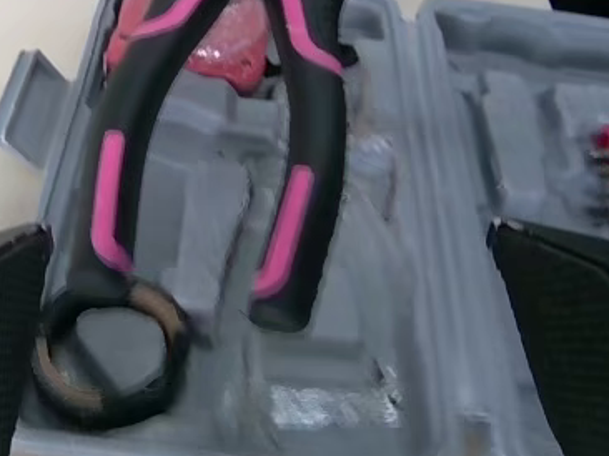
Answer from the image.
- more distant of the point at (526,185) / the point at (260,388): The point at (526,185).
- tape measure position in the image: Can't see any tape measure.
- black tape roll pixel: (108,365)
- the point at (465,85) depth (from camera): 26 cm.
